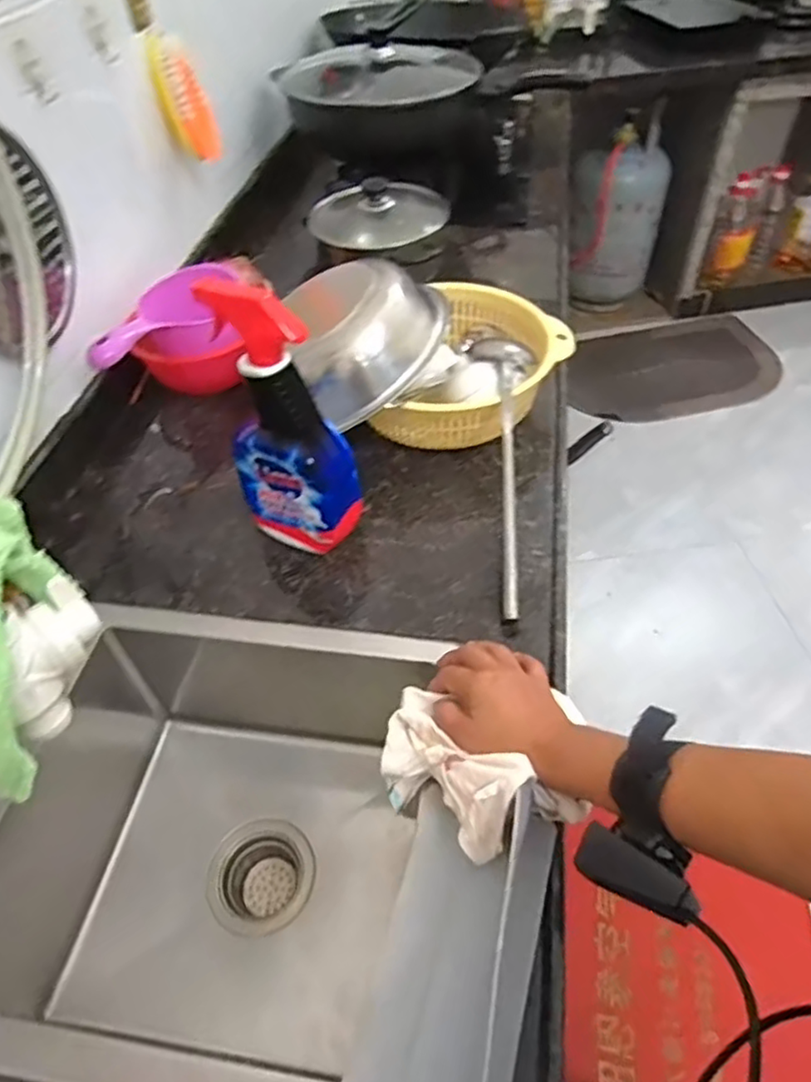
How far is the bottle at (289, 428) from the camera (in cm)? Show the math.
Opposite edges: (246, 282), (320, 555)
Actual size across the view ~ 26.5 cm
Size in the image = sqrt((320 - 246)**2 + (555 - 282)**2) = 283 px
Focal length ~ 660 px
Depth = focal length * actual size / size in the image = 660 * 26.5 / 283 = 61.8 cm
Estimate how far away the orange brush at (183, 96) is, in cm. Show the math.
Opposite edges: (156, 31), (207, 162)
Actual size across the view ~ 20.1 cm
Size in the image = sqrt((207 - 156)**2 + (162 - 31)**2) = 141 px
Depth = focal length * actual size / size in the image = 660 * 20.1 / 141 = 94.1 cm
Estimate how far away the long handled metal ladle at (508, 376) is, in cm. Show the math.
Opposite edges: (480, 337), (517, 622)
Actual size across the view ~ 29.9 cm
Size in the image = sqrt((517 - 480)**2 + (622 - 337)**2) = 287 px
Depth = focal length * actual size / size in the image = 660 * 29.9 / 287 = 68.8 cm
